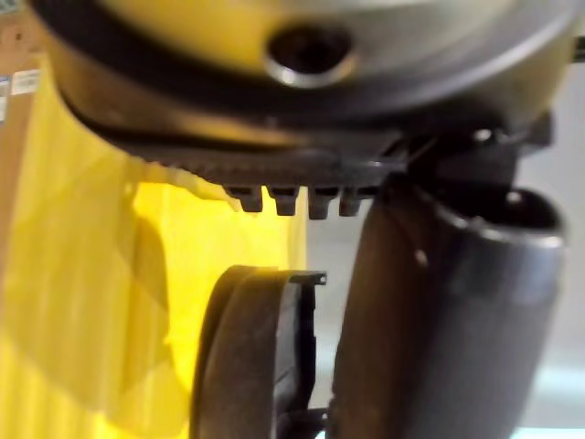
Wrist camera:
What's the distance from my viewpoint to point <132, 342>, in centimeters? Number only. 10.9
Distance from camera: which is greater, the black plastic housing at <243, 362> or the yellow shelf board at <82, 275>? black plastic housing
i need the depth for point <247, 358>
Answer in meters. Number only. 0.152
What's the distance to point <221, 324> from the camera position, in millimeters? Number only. 163
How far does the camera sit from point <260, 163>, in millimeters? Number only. 58
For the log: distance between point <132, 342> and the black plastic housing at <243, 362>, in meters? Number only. 0.061
